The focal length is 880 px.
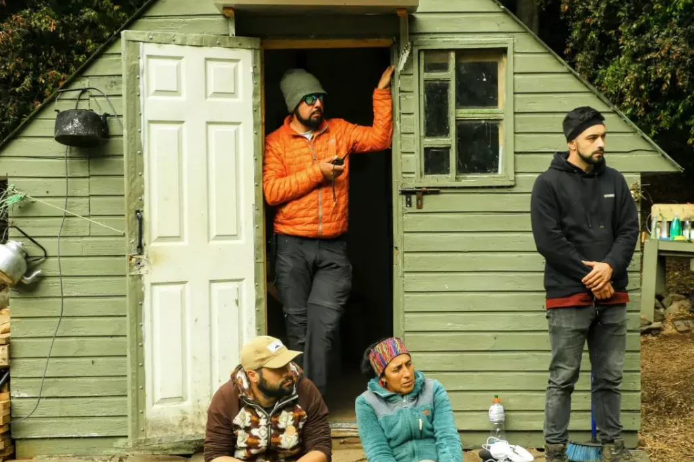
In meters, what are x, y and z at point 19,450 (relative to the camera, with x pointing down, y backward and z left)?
(1.43, -5.76, 2.13)

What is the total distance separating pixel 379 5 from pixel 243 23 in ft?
3.05

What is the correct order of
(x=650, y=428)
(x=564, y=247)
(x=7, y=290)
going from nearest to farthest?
(x=564, y=247) < (x=650, y=428) < (x=7, y=290)

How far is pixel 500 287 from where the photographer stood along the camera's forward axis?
5.74m

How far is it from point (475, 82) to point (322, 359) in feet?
6.71

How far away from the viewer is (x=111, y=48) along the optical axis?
5.68 metres

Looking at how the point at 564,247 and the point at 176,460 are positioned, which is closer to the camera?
the point at 564,247

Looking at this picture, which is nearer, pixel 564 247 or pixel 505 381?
pixel 564 247

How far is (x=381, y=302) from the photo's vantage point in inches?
322

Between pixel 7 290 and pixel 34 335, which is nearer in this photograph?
pixel 34 335

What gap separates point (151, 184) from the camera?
542cm

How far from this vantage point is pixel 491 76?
575cm

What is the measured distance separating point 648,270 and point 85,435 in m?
7.34

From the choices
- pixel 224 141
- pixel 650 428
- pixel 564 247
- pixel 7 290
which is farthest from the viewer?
pixel 7 290

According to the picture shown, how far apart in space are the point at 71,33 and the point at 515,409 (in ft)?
28.3

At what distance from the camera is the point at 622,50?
11680 millimetres

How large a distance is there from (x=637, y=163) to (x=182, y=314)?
3031 mm

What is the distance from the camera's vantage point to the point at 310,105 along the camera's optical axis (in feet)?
18.7

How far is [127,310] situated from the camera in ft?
18.0

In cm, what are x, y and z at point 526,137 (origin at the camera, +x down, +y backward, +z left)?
(-61, -570, -116)

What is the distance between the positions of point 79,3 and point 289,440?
9.61 m

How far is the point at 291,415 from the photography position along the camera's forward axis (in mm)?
4149

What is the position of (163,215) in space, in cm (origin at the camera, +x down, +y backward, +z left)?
(-9, -545, 113)
